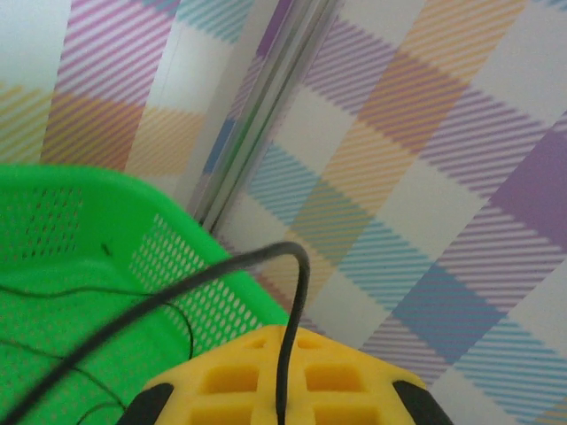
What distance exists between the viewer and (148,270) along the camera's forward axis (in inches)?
13.86

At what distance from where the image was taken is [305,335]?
84 millimetres

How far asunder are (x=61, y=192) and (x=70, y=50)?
0.398 feet

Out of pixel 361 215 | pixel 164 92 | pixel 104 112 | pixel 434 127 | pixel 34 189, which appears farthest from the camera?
pixel 361 215

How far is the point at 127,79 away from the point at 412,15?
1.016ft

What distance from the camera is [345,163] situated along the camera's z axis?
0.442 meters

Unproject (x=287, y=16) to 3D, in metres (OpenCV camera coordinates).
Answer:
(0.011, -0.239, 0.418)

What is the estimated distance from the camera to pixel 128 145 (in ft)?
1.199

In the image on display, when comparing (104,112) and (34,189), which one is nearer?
(34,189)

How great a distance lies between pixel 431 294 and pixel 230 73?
35.2cm

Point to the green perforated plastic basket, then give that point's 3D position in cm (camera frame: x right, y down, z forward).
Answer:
[53, 212], at (-20.5, -0.1, 31.4)

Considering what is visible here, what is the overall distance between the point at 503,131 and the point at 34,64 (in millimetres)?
422

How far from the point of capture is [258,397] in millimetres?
60

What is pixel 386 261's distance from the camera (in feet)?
1.404

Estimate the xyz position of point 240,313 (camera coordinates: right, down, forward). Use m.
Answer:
(-0.033, 0.087, 0.301)

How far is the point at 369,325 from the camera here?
17.64 inches

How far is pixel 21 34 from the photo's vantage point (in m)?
0.238

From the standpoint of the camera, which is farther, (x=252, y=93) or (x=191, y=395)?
(x=252, y=93)

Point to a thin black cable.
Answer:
(299,292)
